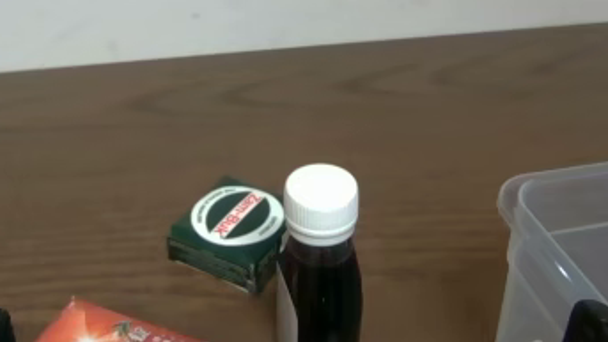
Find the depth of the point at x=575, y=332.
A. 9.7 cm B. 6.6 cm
A.
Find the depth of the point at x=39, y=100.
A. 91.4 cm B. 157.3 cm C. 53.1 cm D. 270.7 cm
C.
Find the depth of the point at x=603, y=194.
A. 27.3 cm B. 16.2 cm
A.
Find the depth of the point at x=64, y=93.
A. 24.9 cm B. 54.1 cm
B.
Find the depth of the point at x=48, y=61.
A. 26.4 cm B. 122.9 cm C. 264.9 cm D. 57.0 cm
D.
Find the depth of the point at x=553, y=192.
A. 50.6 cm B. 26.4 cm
B.
